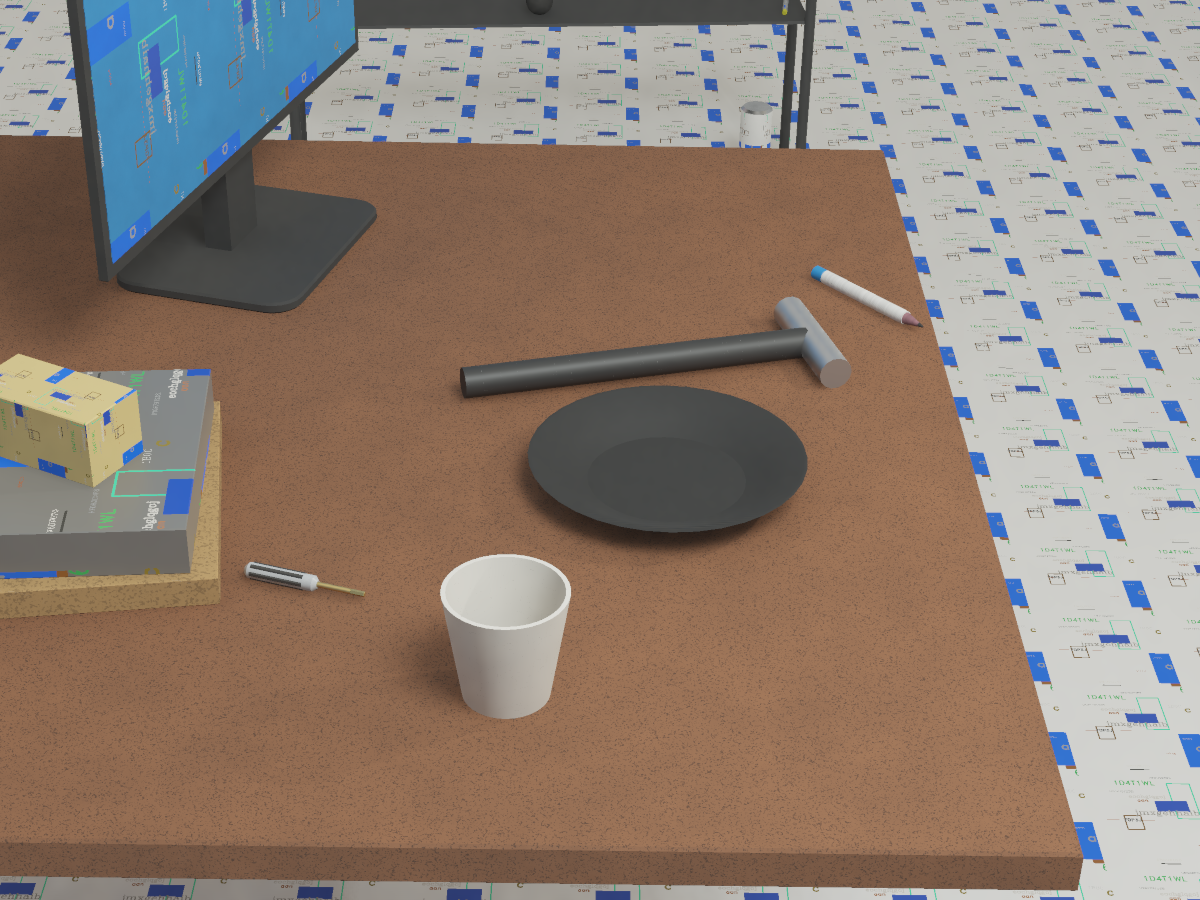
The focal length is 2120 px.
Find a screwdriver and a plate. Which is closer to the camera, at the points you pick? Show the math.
Screwdriver: at (292, 578), depth ≈ 144.1 cm
Plate: at (667, 458), depth ≈ 159.4 cm
Comparison: 144.1 < 159.4
Closer: screwdriver
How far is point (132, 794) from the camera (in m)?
1.265
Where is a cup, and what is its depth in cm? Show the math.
Pixel: (505, 655)
Edge pixels: (498, 555), (530, 713)
Size in the image = √((530 − 498)² + (713 − 555)²) = 161 px
Physical size ≈ 10.2 cm
Distance = focal length × physical size / size in the image = 2120 × 10.2 / 161 = 134.3 cm
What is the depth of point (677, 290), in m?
1.838
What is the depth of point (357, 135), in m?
3.789
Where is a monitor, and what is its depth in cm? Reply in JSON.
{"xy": [197, 137], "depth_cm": 173.8}
